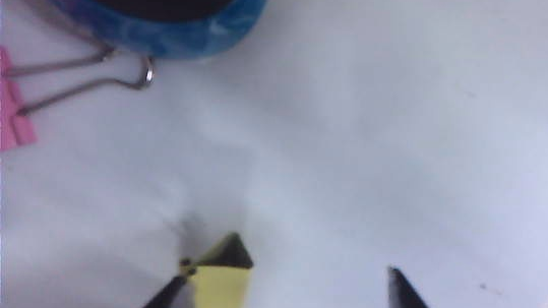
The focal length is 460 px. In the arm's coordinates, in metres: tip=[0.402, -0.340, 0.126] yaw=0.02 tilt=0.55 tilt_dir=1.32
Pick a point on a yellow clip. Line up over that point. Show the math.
Yellow clip: at (220, 288)
Going straight down, the gripper lands at: (279, 234)
Gap right in the image ≈ -0.014 m
Gap up in the image ≈ -0.007 m
Image right, in the arm's axes = (cos(yaw), sin(yaw)) = (cos(0.02), sin(0.02)) = (1.000, 0.020)
Image up, in the arm's axes = (-sin(yaw), cos(yaw)) = (-0.020, 1.000)
Move = gap right × image right + gap up × image up = -0.014 × (1.000, 0.020) + (-0.007) × (-0.020, 1.000) = (-0.014, -0.007) m
Goal = tip + move = (0.402, -0.340) + (-0.014, -0.007) = (0.388, -0.347) m
Distance to move = √((-0.014)² + (-0.007)²) = 0.016 m
Lined up before the move (within 0.02 m)? 0.016 < 0.02, so yes
